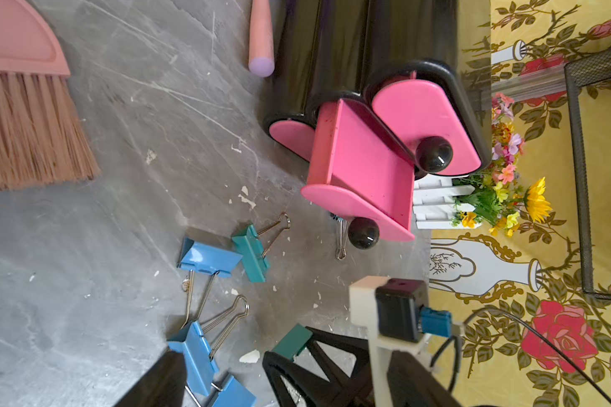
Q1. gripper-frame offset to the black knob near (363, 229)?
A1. right: 7.7 centimetres, down: 5.0 centimetres, forward: 16.9 centimetres

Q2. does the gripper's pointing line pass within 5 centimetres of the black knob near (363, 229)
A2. nope

